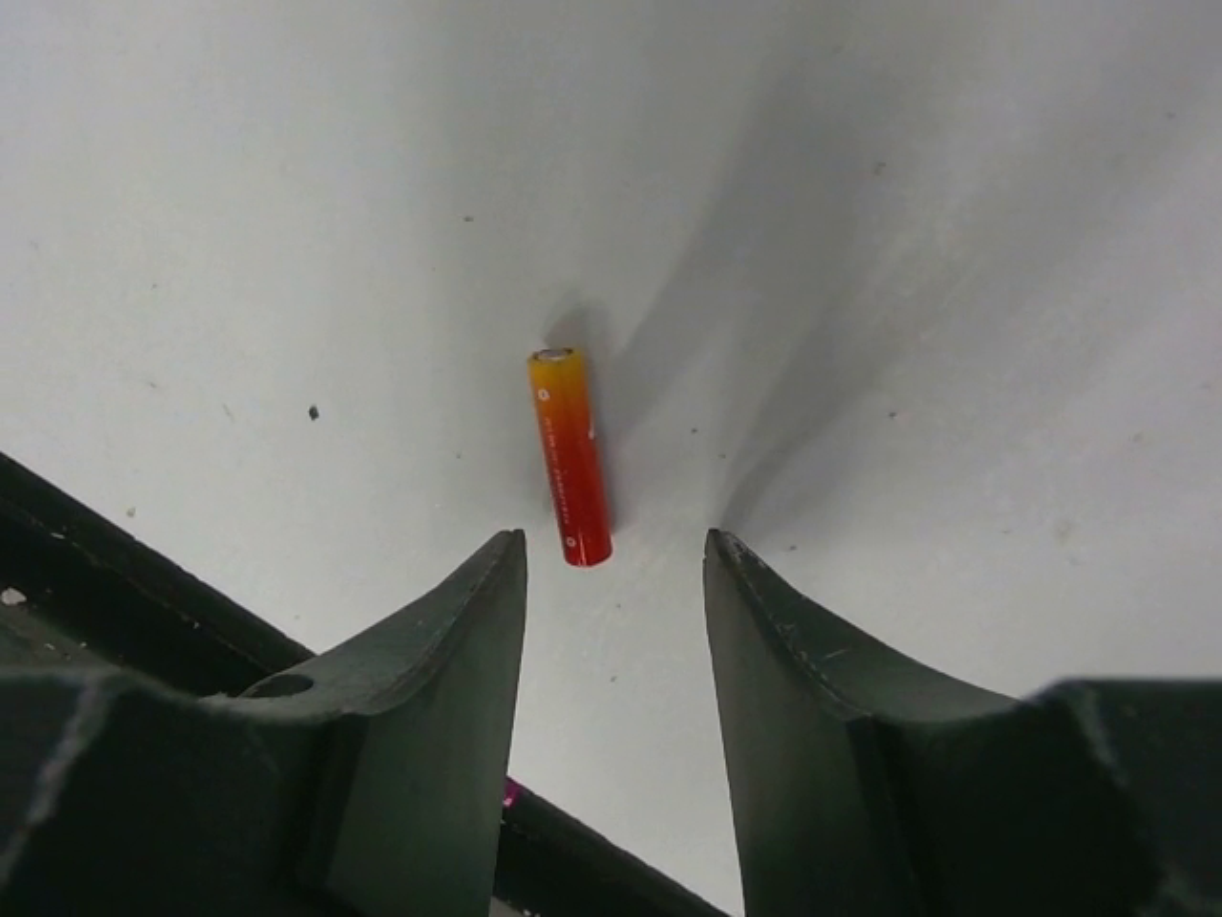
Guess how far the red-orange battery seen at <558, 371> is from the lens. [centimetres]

approx. 13 centimetres

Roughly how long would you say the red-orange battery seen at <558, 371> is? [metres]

approx. 0.04 metres

